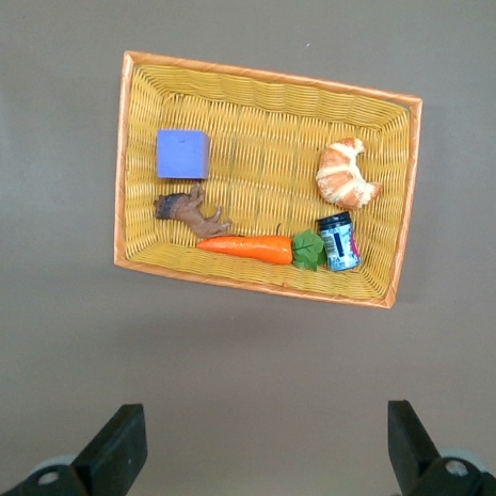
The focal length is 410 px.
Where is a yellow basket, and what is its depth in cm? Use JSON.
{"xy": [261, 283], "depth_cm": 57.4}
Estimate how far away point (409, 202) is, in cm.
55.2
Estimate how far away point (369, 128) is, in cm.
59.3
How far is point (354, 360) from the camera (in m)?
0.637
